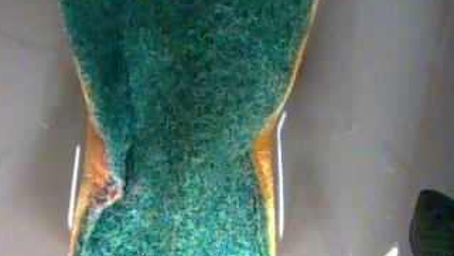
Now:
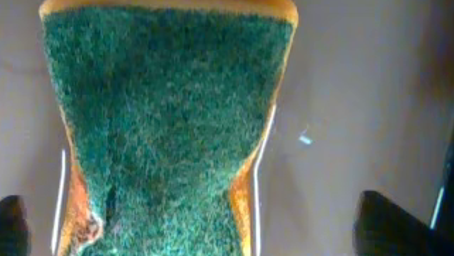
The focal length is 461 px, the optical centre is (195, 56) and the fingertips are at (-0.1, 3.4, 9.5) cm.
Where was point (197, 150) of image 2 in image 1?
[220, 103]
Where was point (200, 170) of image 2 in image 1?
[223, 125]
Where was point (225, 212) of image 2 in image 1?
[248, 173]
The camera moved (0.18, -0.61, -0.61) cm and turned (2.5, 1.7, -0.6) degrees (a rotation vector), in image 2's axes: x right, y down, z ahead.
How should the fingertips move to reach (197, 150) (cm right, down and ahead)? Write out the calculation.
Same point in image 1: (220, 103)
Lens distortion: small
Corrected for the turn = (220, 103) rotated by (-2.5, -1.7, 0.6) degrees = (206, 124)
Parallax in y = 124 − 150 = -26 px
Pixels from centre = 124 − 56 = 68 px
Depth = (focal length × move down − pixels from centre × move ahead) ÷ parallax = (461 × (-0.61) − 68 × (-0.61)) ÷ (-26) = (-281.21 − (-41.48)) ÷ (-26) = -239.73 ÷ (-26) = 9.2 cm
Right of the camera = (x − centre x) × depth ÷ focal length = (197 − 195) × 9.2 ÷ 461 = 0.0 cm
Down from the camera = (y − centre y) × depth ÷ focal length = (150 − 56) × 9.2 ÷ 461 = 1.9 cm
From the fingertips = (right, down, depth) − fingertips = (0.0, 1.9, 9.2) − (-0.1, 3.4, 9.5) = (0.1, -1.5, -0.3) cm
Between the fingers? maybe
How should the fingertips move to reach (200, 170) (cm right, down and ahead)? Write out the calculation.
Same point in image 1: (223, 125)
Lens distortion: small
Corrected for the turn = (223, 125) rotated by (-2.5, -1.7, 0.6) degrees = (209, 146)
Parallax in y = 146 − 170 = -24 px
Pixels from centre = 146 − 56 = 90 px
Depth = (focal length × move down − pixels from centre × move ahead) ÷ parallax = (461 × (-0.61) − 90 × (-0.61)) ÷ (-24) = (-281.21 − (-54.9)) ÷ (-24) = -226.31 ÷ (-24) = 9.4 cm
Right of the camera = (x − centre x) × depth ÷ focal length = (200 − 195) × 9.4 ÷ 461 = 0.1 cm
Down from the camera = (y − centre y) × depth ÷ focal length = (170 − 56) × 9.4 ÷ 461 = 2.3 cm
From the fingertips = (right, down, depth) − fingertips = (0.1, 2.3, 9.4) − (-0.1, 3.4, 9.5) = (0.2, -1.1, -0.1) cm
Between the fingers? yes
